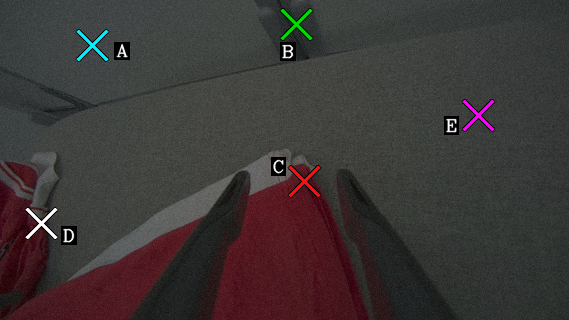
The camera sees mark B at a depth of 46 cm.
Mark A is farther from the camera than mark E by 44 cm.
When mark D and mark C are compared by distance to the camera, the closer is mark C.
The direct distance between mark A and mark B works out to 57 cm.
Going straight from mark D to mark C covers 39 cm.
